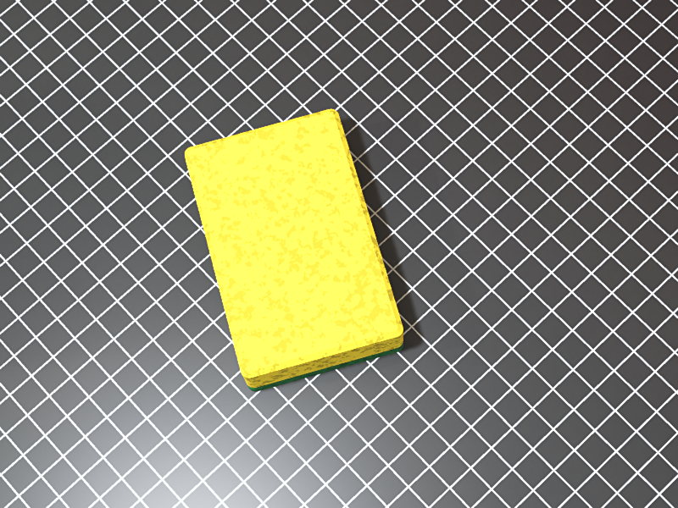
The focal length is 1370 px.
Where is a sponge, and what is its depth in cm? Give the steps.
Pixel: (294, 251)
Endpoints: (261, 128), (327, 371)
Size in pixels = √((327 − 261)² + (371 − 128)²) = 252 px
True size ≈ 9.8 cm
Depth = focal length × true size ÷ size in pixels = 1370 × 9.8 ÷ 252 = 53.3 cm
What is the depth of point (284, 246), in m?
0.52
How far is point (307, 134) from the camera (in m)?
0.53
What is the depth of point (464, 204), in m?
0.55
